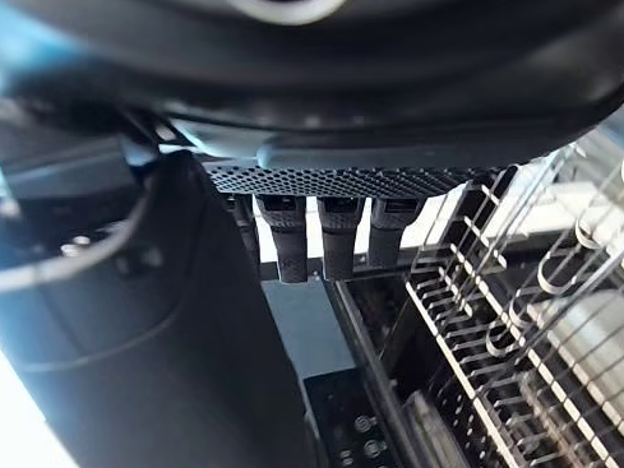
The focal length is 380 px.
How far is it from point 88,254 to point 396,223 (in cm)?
11.3

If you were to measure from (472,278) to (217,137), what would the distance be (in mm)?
466

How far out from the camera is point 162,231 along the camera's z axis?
54 mm

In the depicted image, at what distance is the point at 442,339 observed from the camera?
17.57 inches

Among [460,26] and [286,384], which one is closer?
[460,26]

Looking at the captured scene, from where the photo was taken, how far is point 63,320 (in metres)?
0.050

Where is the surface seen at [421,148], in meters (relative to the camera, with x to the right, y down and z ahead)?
(0.018, -0.014, 0.062)

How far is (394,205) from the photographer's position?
5.26 inches

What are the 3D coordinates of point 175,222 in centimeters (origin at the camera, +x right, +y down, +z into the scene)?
(-1.9, -0.2, 5.6)

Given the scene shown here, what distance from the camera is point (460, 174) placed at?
3.18 inches

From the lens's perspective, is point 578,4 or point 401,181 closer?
point 578,4

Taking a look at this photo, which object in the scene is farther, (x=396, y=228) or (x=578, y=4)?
(x=396, y=228)

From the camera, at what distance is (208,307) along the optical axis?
0.059m

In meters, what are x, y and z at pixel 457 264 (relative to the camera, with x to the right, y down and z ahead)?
(0.189, 0.040, 0.488)

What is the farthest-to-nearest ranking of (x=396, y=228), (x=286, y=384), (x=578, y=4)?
(x=396, y=228) > (x=286, y=384) > (x=578, y=4)

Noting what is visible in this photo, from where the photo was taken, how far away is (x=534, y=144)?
6.2cm

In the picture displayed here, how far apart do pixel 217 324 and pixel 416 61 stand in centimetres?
4.7

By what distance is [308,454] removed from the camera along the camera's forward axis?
0.078 metres

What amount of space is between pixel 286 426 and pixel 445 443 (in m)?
0.388

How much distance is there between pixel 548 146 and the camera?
63 millimetres

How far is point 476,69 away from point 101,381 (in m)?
0.065

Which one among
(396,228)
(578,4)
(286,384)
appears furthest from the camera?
(396,228)

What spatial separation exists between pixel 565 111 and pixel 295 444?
0.075 m
